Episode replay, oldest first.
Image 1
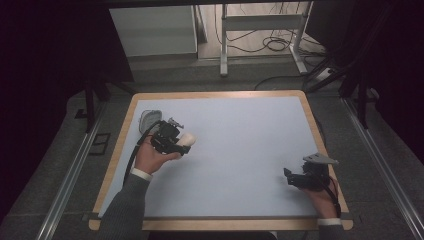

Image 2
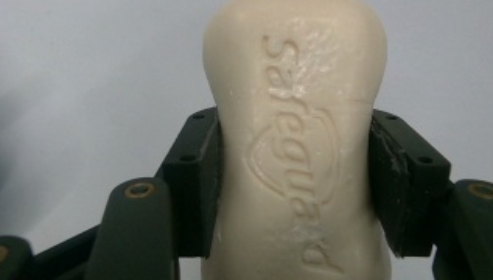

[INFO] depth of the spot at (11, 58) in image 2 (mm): 213
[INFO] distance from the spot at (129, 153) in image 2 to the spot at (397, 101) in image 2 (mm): 162
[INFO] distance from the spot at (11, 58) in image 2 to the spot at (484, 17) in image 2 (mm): 301
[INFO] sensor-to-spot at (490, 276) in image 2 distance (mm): 51
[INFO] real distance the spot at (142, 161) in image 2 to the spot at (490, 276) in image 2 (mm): 176
